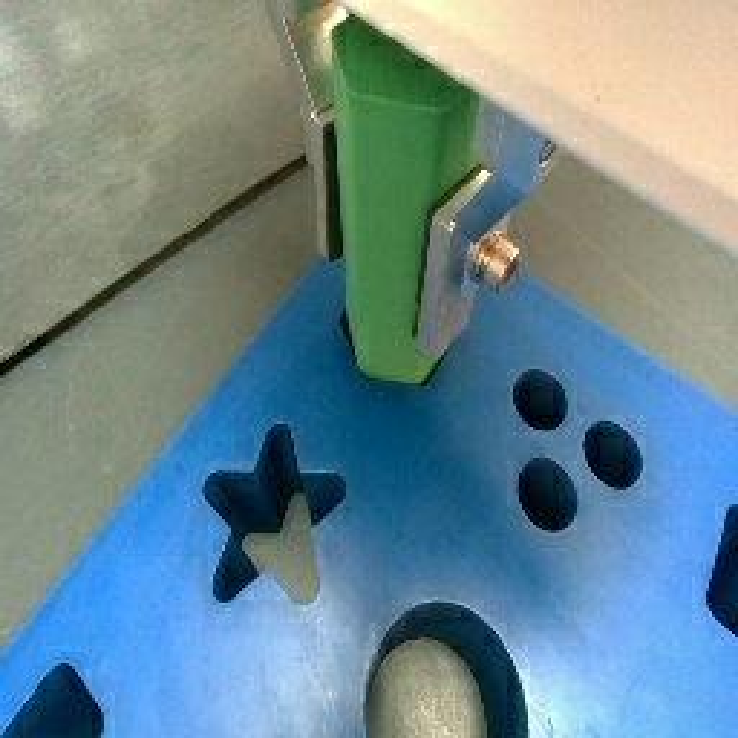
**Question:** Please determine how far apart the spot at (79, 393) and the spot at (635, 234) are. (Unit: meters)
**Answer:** Around 0.304 meters

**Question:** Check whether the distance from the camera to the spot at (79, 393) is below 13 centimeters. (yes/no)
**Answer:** No

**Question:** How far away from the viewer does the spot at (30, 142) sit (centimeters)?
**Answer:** Around 21.4 centimeters

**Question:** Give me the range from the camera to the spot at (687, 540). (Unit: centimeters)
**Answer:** Around 13.7 centimeters

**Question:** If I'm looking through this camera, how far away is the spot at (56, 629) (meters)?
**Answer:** Around 0.133 meters

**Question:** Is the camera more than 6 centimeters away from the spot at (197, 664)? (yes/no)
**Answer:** Yes

